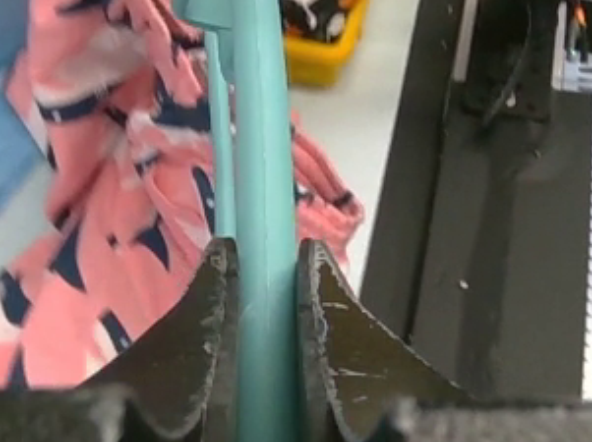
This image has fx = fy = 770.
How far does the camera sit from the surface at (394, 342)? Measured from the camera, the surface at (394, 342) is 9.7cm away.
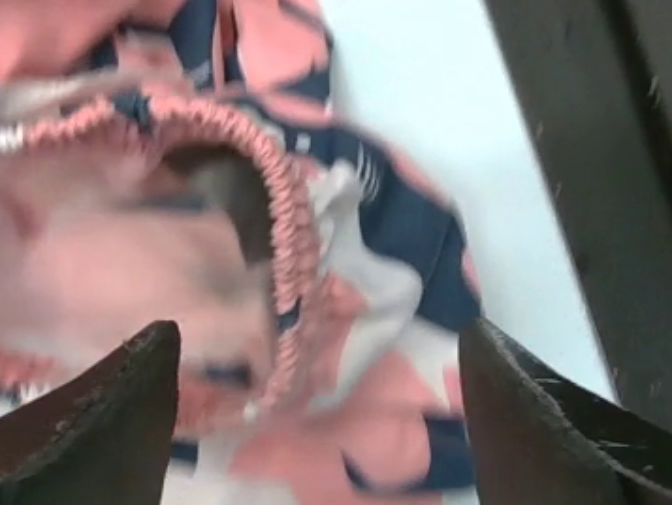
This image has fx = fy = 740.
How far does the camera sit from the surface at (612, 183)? Measured from the camera, the surface at (612, 183) is 25.0cm away.
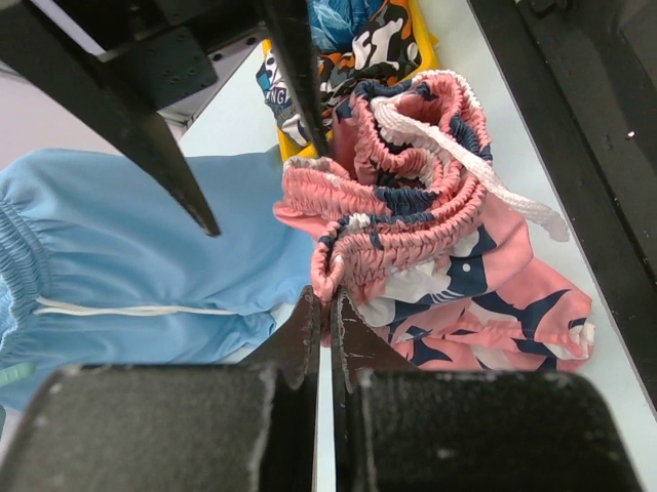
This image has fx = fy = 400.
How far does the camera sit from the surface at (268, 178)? Measured from the camera, the surface at (268, 178) is 55.5cm away.
